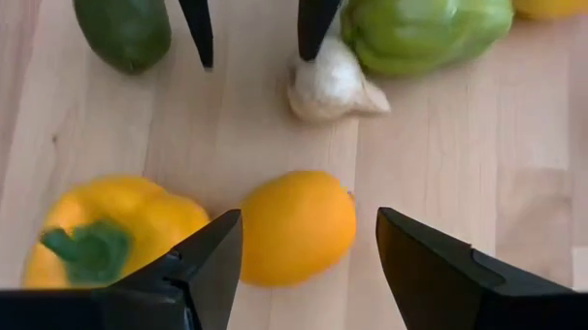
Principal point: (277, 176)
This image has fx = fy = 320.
**How would the fingertips need to move, in mm along the camera axes x right, y down, z forward, to reach the green pepper? Give x, y, z.**
68, -97, 60

**Write the position of the avocado relative to the camera as x, y, z, in mm, using the axes x right, y down, z forward.**
-89, -82, 181

**Describe the white garlic bulb's position with the gripper's fingertips as the reference point: three values x, y, z in mm, camera axes x right, y down, z forward.**
19, -70, 66

